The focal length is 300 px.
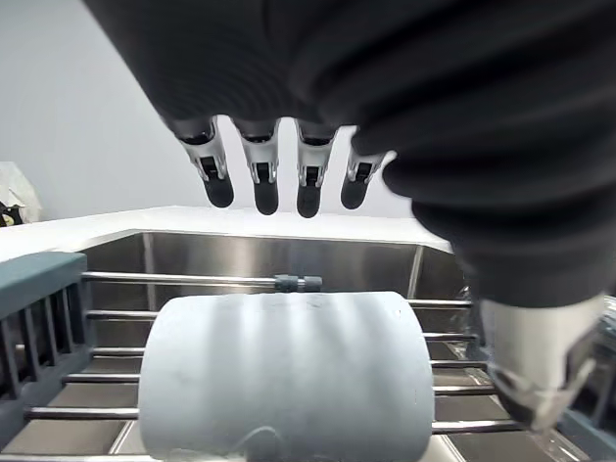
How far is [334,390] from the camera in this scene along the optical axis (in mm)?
71

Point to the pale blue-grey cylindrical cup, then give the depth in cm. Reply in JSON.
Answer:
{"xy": [285, 374], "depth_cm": 7.1}

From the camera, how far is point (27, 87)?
3.160 ft

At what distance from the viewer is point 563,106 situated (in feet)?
0.142

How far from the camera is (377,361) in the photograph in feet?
0.245

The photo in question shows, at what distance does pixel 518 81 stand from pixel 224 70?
5.5 centimetres

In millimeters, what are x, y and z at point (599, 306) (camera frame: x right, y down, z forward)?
(74, 19, 72)

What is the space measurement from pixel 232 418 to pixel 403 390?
0.137 feet

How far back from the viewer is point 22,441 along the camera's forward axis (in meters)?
0.111

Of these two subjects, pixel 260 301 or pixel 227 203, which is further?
pixel 227 203

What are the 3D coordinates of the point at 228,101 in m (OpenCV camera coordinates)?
(-0.019, -0.032, 0.074)

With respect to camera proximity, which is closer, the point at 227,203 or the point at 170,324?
the point at 170,324

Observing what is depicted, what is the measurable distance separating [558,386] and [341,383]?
2.41 inches

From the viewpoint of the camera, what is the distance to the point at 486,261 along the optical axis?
68 mm

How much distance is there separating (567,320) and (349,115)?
7.4 centimetres

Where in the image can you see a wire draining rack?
[188,281]

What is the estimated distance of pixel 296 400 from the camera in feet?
0.227

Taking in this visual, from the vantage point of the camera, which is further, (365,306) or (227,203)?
(227,203)

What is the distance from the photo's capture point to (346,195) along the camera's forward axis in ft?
0.634
